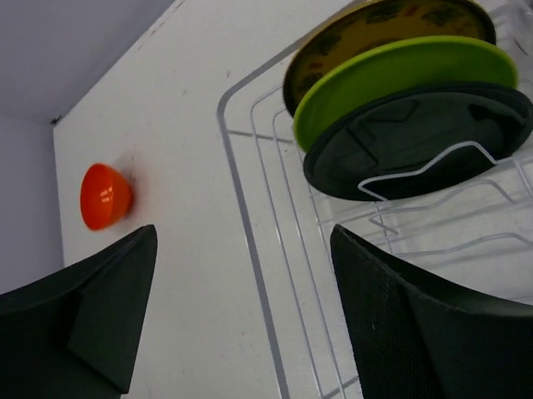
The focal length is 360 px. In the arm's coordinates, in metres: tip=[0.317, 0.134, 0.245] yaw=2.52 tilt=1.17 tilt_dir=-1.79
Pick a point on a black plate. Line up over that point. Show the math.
Black plate: pixel (390, 136)
Spot straight below the gripper: (423, 228)
Error right in the image ≈ 0.017 m (measured in the arm's xy plane; from this camera angle, the point appears left of the landing spot)
Error up in the image ≈ 0.059 m
Image right, in the arm's axes = (cos(yaw), sin(yaw)) = (cos(2.52), sin(2.52)) = (-0.813, 0.582)
Image up, in the arm's axes = (-sin(yaw), cos(yaw)) = (-0.582, -0.813)
Move = error right × image right + error up × image up = 0.017 × (-0.813, 0.582) + 0.059 × (-0.582, -0.813) = (-0.048, -0.038) m
Goal = tip + move = (0.317, 0.134) + (-0.048, -0.038) = (0.269, 0.096) m
Distance to move = √((-0.048)² + (-0.038)²) = 0.061 m
Already lined up (within 0.02 m)? 0.061 ≥ 0.02, so no
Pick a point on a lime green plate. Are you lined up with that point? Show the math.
Lime green plate: pixel (400, 66)
Spot straight below the gripper: (423, 228)
Error right in the image ≈ 0.032 m (measured in the arm's xy plane; from this camera angle, the point appears left of the landing spot)
Error up in the image ≈ 0.096 m
Image right, in the arm's axes = (cos(yaw), sin(yaw)) = (cos(2.52), sin(2.52)) = (-0.813, 0.582)
Image up, in the arm's axes = (-sin(yaw), cos(yaw)) = (-0.582, -0.813)
Move = error right × image right + error up × image up = 0.032 × (-0.813, 0.582) + 0.096 × (-0.582, -0.813) = (-0.082, -0.059) m
Goal = tip + move = (0.317, 0.134) + (-0.082, -0.059) = (0.235, 0.075) m
Distance to move = √((-0.082)² + (-0.059)²) = 0.101 m
Lined up (within 0.02 m)? 0.101 ≥ 0.02, so no
